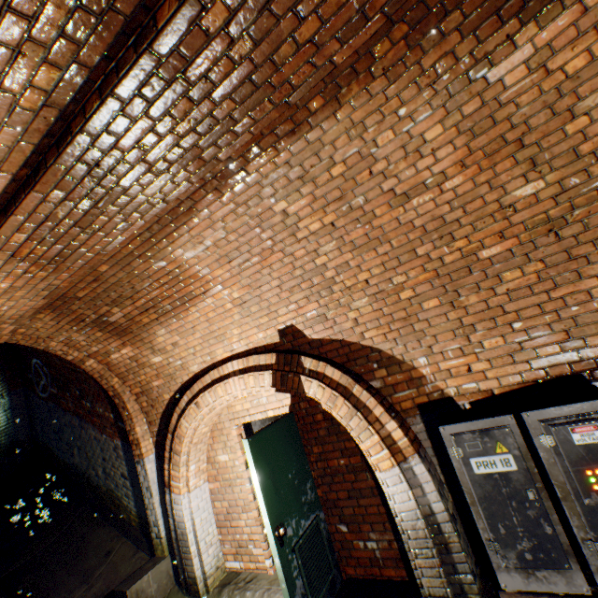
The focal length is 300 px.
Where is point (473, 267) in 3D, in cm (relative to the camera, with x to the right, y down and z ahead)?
(165, -30, 284)

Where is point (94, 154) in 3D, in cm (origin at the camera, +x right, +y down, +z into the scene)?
(-124, -87, 181)

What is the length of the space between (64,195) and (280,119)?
5.20 feet

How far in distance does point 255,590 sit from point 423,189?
5.38 meters

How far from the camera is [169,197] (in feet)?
7.89

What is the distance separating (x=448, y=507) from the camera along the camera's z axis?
293 cm

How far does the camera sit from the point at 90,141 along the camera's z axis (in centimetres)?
172

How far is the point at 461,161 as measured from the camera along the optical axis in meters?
2.40

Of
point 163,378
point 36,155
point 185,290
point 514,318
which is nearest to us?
point 36,155

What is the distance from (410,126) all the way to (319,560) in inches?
180

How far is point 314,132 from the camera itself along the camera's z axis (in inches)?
88.5

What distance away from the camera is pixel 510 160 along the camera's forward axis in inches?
91.5

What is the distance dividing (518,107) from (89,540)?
28.6 feet

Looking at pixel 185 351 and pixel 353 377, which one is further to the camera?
pixel 185 351

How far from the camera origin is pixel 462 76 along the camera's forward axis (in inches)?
78.0

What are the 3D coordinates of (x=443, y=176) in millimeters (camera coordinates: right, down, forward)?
(1210, -1030, 2506)

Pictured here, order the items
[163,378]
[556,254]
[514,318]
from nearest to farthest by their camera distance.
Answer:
1. [556,254]
2. [514,318]
3. [163,378]

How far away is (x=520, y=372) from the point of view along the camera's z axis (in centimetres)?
279

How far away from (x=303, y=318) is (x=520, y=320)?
7.19ft

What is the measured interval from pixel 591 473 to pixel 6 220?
4.54 meters

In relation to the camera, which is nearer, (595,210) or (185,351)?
(595,210)

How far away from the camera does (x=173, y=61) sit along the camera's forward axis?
145 centimetres
